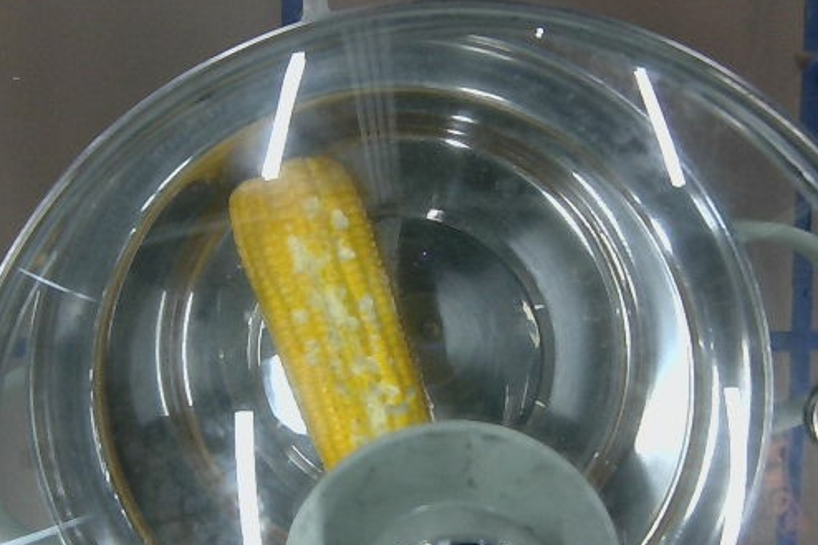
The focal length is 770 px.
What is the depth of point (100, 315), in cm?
23.8
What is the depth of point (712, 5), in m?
0.348
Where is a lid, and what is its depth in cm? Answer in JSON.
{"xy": [643, 277], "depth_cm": 27.1}
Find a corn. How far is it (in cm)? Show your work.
Position in the image: (300, 222)
Edge pixels: (270, 329), (390, 283)
Apparent size = √((390 - 270)² + (329 - 283)²) = 129 px
Real size ≈ 4.9 cm
Depth = focal length · real size / apparent size = 770 · 4.9 / 129 = 29.2 cm
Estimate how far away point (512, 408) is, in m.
0.325
